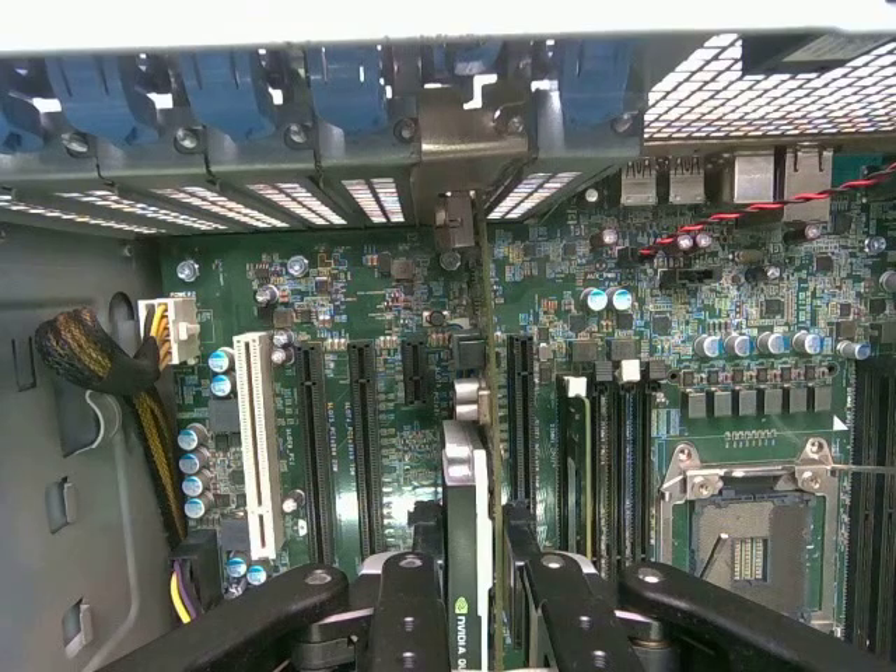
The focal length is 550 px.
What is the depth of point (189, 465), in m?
0.214
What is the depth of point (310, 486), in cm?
22.1
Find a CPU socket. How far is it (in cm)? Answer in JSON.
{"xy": [741, 539], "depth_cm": 23.0}
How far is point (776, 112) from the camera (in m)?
0.151
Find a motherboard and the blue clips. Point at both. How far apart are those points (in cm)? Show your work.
Motherboard: pixel (385, 420), depth ~ 22.2 cm
Blue clips: pixel (343, 84), depth ~ 9.1 cm
Difference in the image plane ~ 7.4 cm
Depth difference = 22.2 - 9.1 = 13.1 cm
Straight-line distance = sqrt(difference in the image plane**2 + depth difference**2) = sqrt(7.4**2 + 13.1**2) = 15.0 cm
